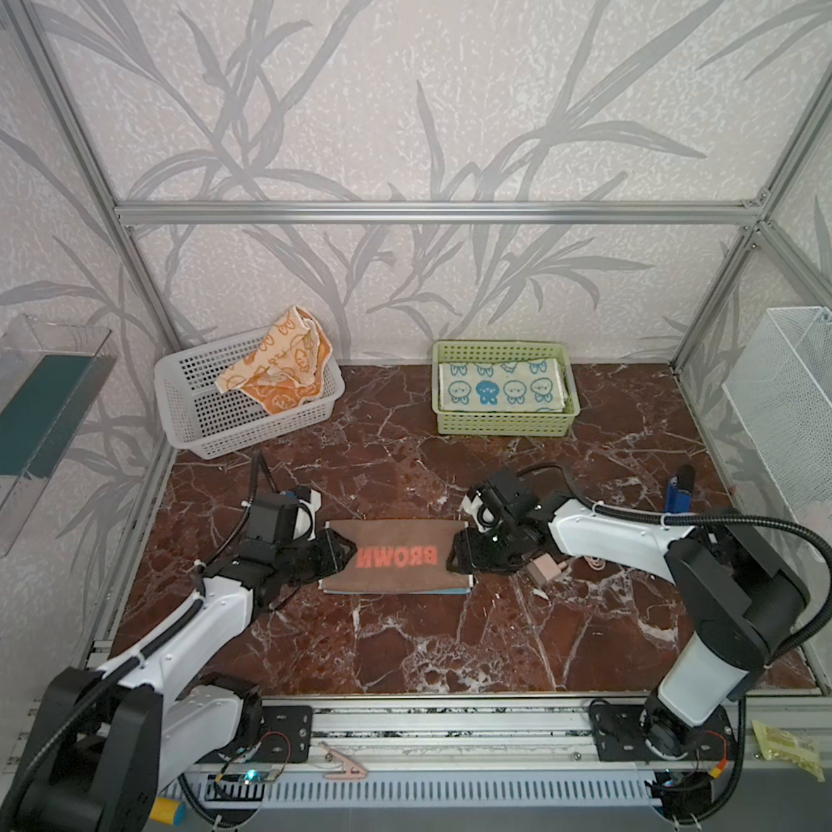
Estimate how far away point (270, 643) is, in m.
0.844
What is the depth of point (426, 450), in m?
1.093
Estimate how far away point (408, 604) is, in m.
0.886
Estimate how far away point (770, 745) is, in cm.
73.6
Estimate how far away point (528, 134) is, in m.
0.888
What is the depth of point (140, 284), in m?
1.063
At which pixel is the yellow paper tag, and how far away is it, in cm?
(775, 745), 73.5 cm
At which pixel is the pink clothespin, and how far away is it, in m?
(356, 772), 0.720 m
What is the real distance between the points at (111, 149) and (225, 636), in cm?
82.8
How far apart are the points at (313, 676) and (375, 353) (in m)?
0.725
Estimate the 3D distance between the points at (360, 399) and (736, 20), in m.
0.911
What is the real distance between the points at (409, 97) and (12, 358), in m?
0.725
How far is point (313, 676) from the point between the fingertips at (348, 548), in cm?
20.0
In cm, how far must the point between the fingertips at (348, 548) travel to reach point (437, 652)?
21.8
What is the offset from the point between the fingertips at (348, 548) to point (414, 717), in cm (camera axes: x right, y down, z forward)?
11.0, 22.9, -9.6
